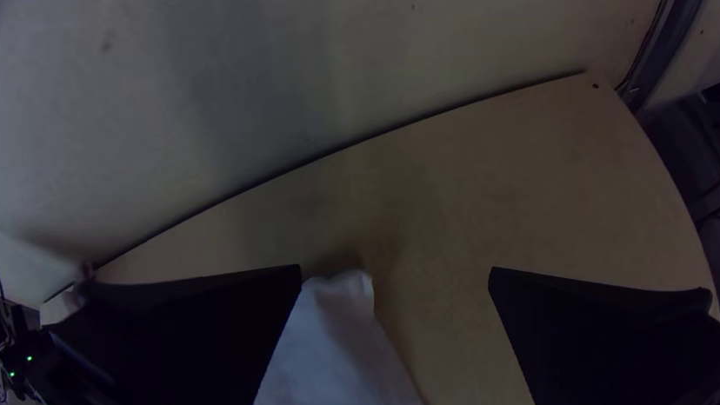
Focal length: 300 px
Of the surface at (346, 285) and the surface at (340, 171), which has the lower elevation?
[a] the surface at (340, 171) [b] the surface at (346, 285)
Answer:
a
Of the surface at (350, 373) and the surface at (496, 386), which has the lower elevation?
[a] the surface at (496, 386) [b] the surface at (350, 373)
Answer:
a
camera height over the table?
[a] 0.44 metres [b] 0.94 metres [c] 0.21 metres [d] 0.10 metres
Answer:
c
